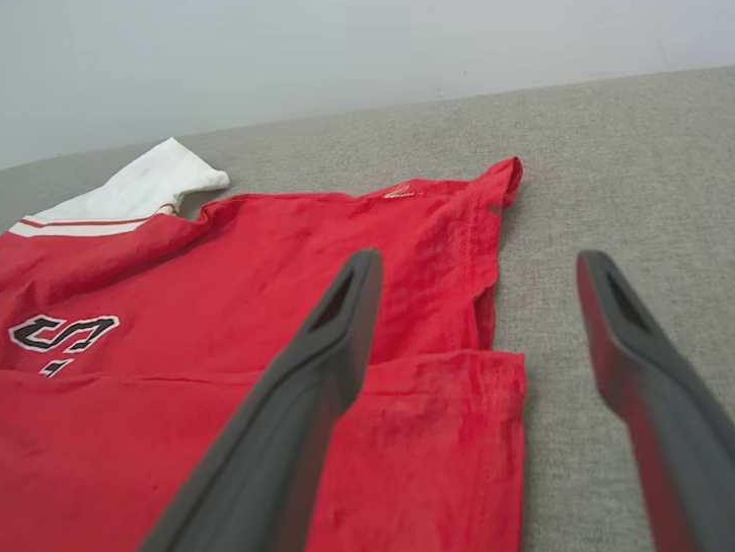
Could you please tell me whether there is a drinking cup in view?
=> No, there is no drinking cup in view.
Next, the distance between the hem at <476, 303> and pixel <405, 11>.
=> The actual distance between the hem at <476, 303> and pixel <405, 11> is close to 46.3 cm.
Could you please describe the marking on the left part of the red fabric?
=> It is black lettering with a white outline, including what looks like an S.
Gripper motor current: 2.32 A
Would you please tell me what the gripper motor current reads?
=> The gripper motor current reads 2.32 A.
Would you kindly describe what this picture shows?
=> A red garment with white and black details lies partly folded on a grey fabric-like surface, with two dark gripper fingers in the foreground and a pale, plain area behind.
